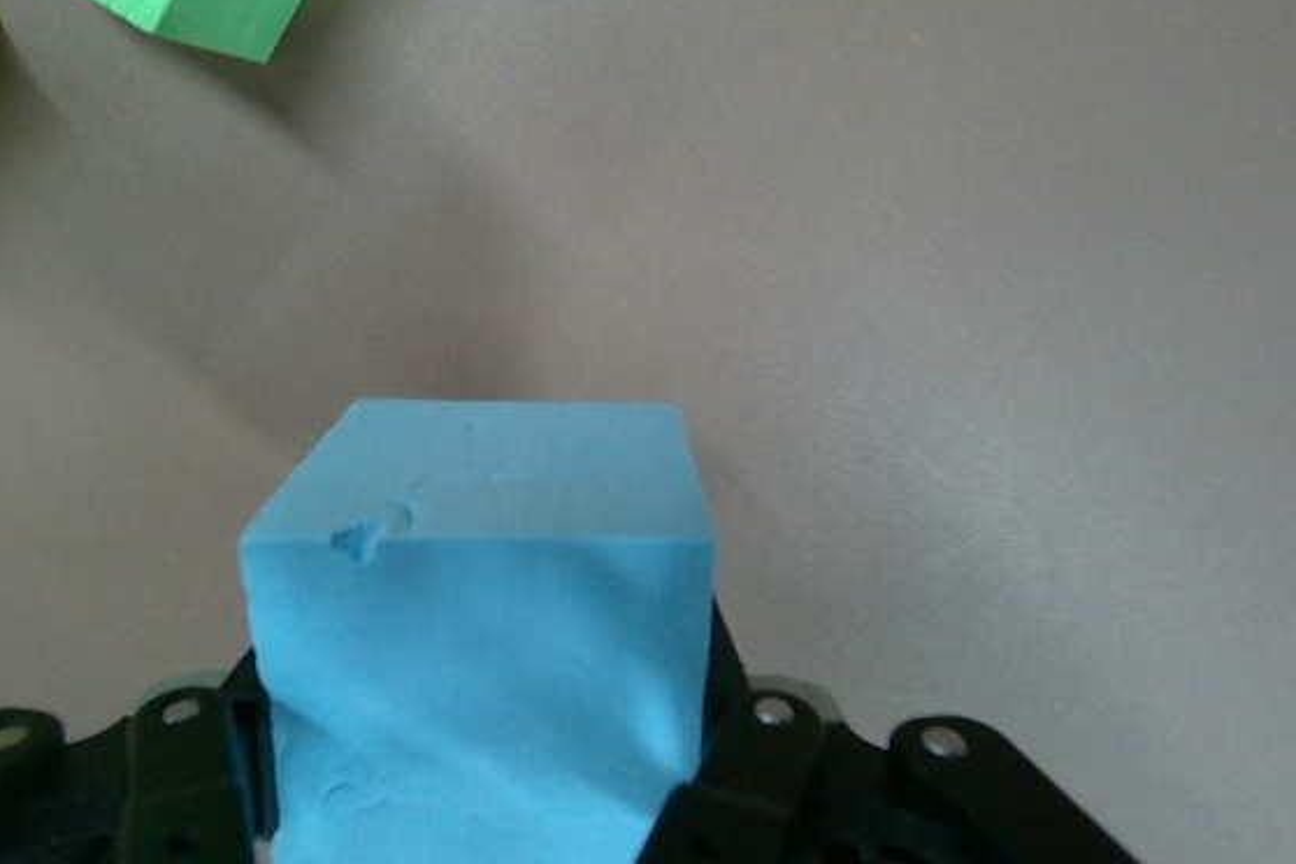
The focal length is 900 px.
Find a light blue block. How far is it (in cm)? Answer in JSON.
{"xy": [477, 579], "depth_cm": 11.0}
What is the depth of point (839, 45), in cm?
22.0
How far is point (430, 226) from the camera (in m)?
0.230
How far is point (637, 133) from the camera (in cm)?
22.5
